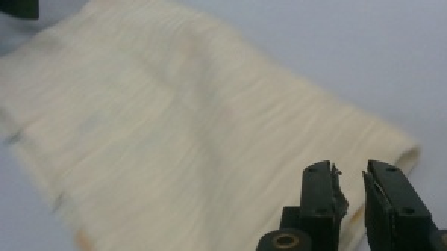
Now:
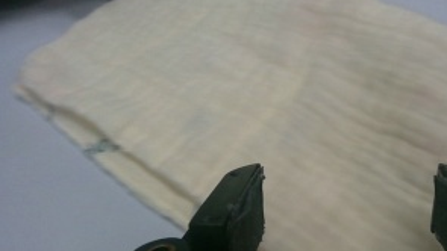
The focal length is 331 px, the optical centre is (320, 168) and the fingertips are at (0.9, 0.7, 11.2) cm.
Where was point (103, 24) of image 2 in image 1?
[42, 43]
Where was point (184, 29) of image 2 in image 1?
[102, 47]
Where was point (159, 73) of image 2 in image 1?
[78, 85]
